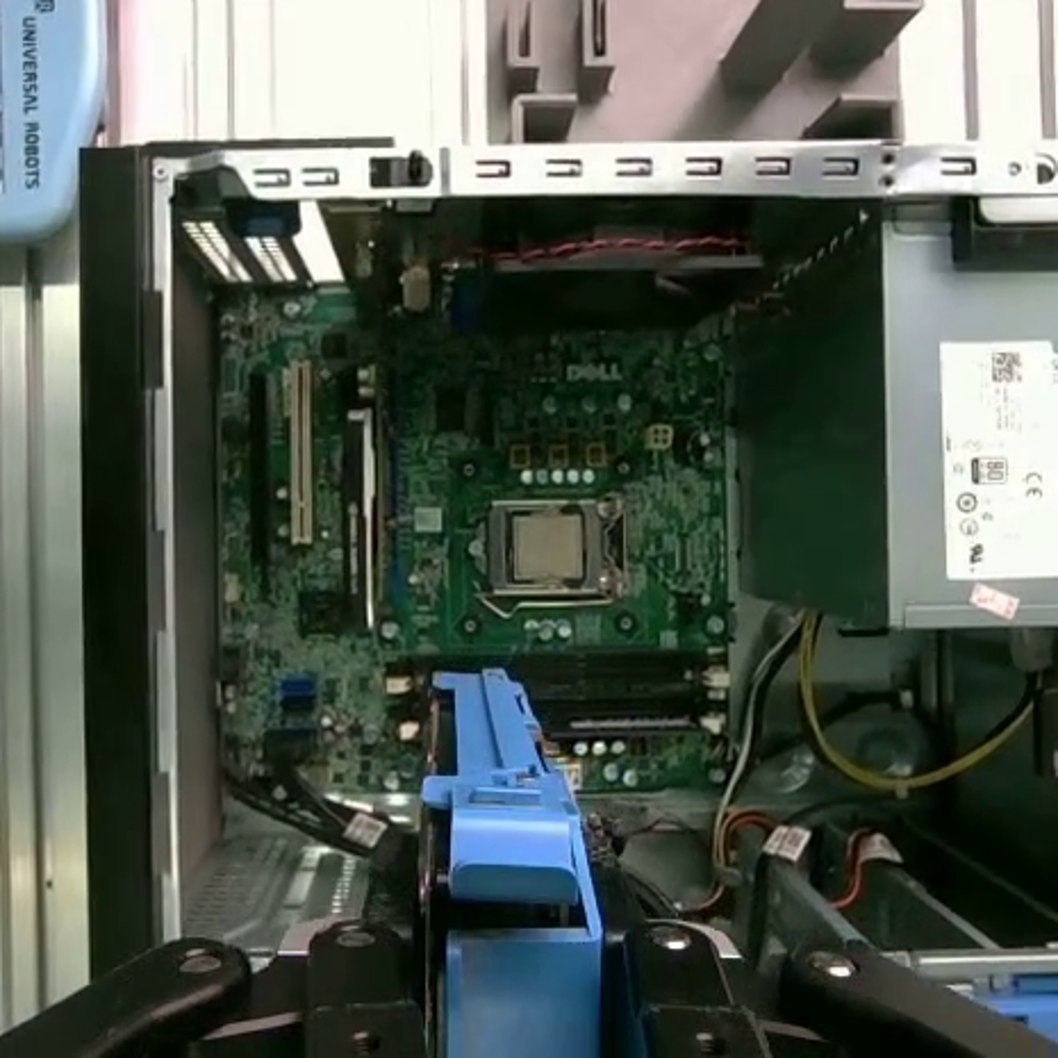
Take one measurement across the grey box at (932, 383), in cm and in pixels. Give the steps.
Physical span ≈ 13.5 cm
Opposite edges: (928, 216), (939, 628)
Span in the image = √((939 − 928)² + (628 − 216)²) = 412 px
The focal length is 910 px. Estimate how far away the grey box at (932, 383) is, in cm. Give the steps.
Distance = focal length × physical span / span in the image = 910 × 13.5 / 412 = 29.8 cm
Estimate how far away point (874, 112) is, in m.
0.412
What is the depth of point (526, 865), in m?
0.128
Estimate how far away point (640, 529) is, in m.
0.434
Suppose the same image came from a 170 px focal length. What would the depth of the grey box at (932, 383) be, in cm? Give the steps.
Distance = focal length × physical span / span in the image = 170 × 13.5 / 412 = 5.6 cm
